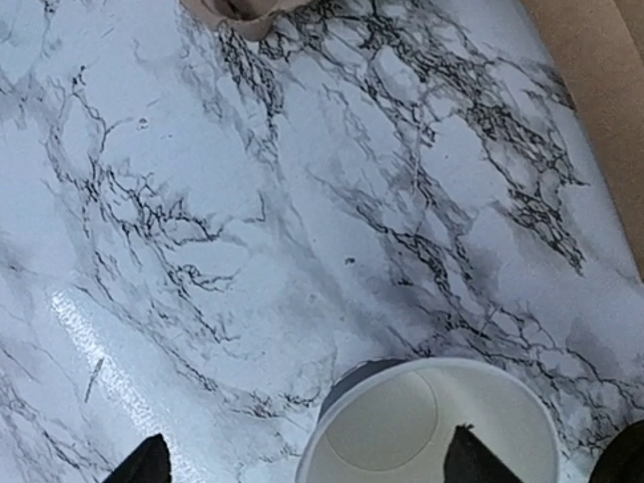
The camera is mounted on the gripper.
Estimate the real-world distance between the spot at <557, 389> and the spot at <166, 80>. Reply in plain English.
About 29.9 cm, straight-line.
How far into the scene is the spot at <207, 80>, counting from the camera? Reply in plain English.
I'd say 25.5 cm.
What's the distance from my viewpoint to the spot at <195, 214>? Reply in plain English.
Somewhere near 24.4 cm.
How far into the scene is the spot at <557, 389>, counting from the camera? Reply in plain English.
24.0 cm.
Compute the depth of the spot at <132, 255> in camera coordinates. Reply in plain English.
Somewhere near 23.9 cm.
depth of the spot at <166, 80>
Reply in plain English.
About 25.4 cm.
